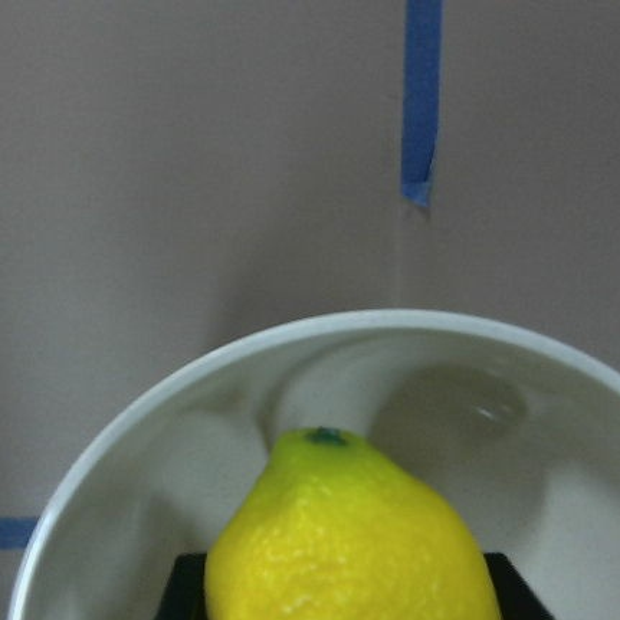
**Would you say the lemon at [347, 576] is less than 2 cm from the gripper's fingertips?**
No.

